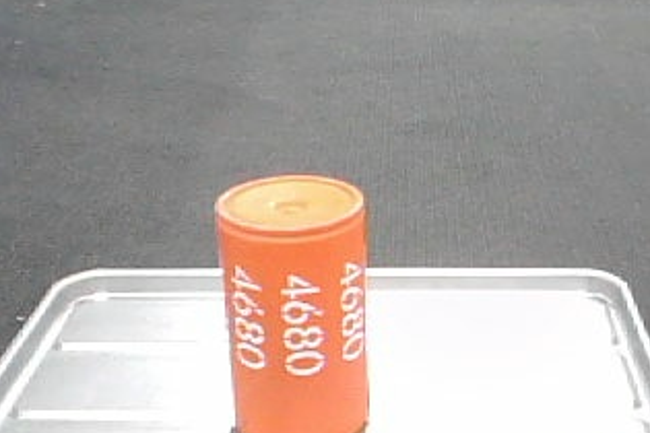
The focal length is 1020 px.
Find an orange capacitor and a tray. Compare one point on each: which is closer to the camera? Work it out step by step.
Orange capacitor: at (294, 310), depth ~ 30.6 cm
Tray: at (108, 372), depth ~ 36.9 cm
Comparison: 30.6 < 36.9
Answer: orange capacitor
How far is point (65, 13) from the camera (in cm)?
83.8
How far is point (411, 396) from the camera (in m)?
0.36
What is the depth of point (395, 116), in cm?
63.4
